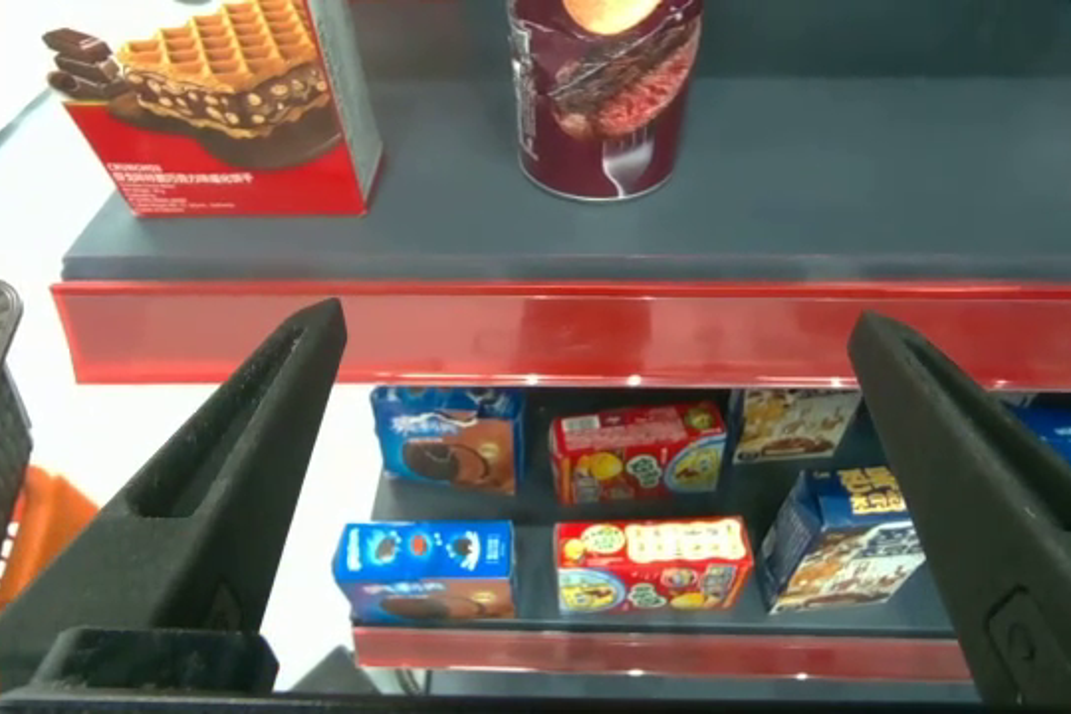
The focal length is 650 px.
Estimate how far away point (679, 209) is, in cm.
24.9
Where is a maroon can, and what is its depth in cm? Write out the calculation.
Position in the image: (603, 90)
Opposite edges: (516, 100), (685, 100)
Span in pixels = 685 - 516 = 169 px
Real span ≈ 6.1 cm
Distance from the camera = focal length * real span / span in pixels = 650 * 6.1 / 169 = 23.5 cm
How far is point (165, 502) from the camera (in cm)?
8.2
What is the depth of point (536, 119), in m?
0.239
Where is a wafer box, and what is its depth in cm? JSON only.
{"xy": [219, 100], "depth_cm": 22.0}
